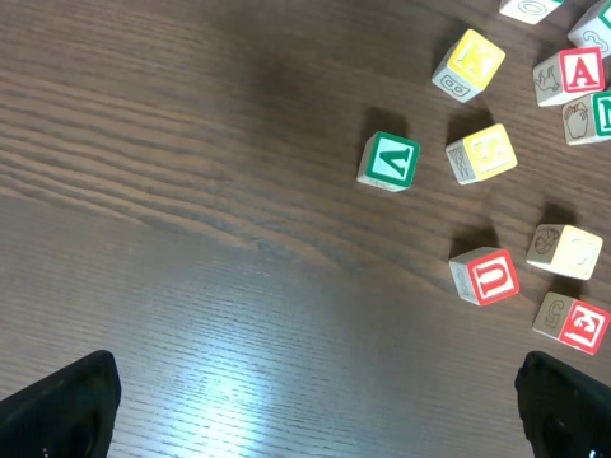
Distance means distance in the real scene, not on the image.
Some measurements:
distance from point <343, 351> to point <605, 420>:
23.5 centimeters
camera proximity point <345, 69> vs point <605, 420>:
point <605, 420>
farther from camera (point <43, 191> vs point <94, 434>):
point <43, 191>
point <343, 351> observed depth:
29.1 centimeters
